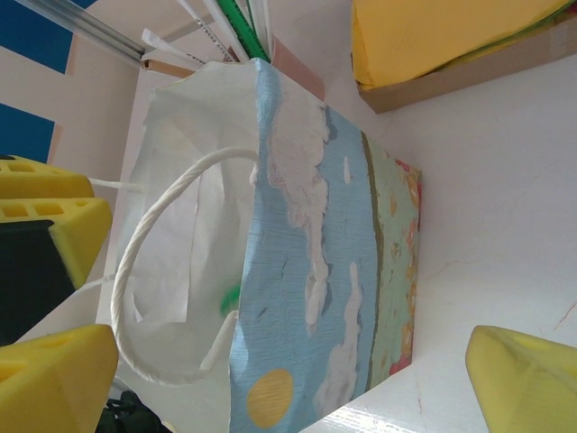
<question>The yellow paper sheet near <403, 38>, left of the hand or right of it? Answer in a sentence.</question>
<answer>From the hand's current position, the yellow paper sheet near <403, 38> is to the right.</answer>
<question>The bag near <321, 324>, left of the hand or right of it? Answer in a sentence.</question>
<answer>From the hand's current position, the bag near <321, 324> is to the right.</answer>
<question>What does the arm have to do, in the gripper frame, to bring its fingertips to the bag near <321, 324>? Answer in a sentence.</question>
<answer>Measured from the fingertips in the gripper's frame, the bag near <321, 324> lies 0.018 meters right, 0.080 meters down and 0.091 meters forward.</answer>
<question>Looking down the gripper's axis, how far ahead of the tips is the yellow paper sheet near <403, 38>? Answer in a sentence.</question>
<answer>The forward offset of the yellow paper sheet near <403, 38> from the gripper's fingertips along the gripper's pointing direction is 0.361 meters.</answer>
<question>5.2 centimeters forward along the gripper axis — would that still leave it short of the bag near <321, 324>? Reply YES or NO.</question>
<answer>YES</answer>
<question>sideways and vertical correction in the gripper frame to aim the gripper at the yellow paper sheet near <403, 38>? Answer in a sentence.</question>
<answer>Aligning the claw with the yellow paper sheet near <403, 38> in the tool frame takes 0.122 meters right and 0.073 meters up.</answer>
